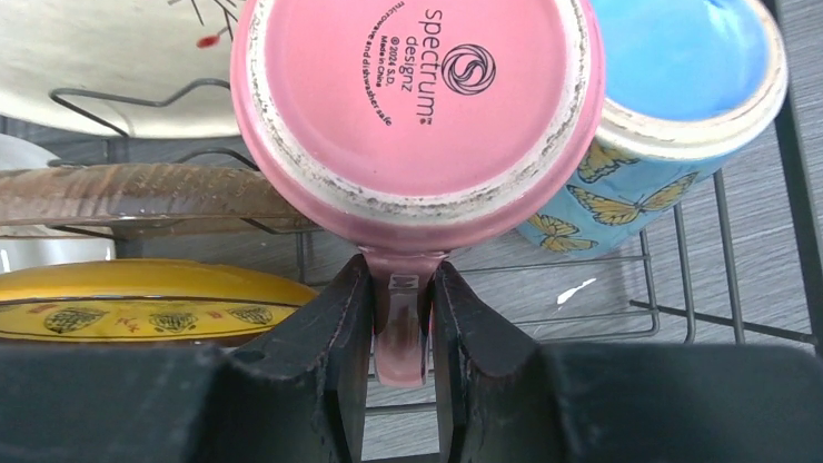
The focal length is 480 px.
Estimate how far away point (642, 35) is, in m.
0.16
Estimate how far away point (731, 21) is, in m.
0.16
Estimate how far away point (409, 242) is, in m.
0.10
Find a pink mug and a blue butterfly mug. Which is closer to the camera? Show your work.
Pink mug: at (419, 63), depth ≈ 10.6 cm
Blue butterfly mug: at (694, 45), depth ≈ 15.7 cm
Compare the depths: 10.6 < 15.7
Answer: pink mug
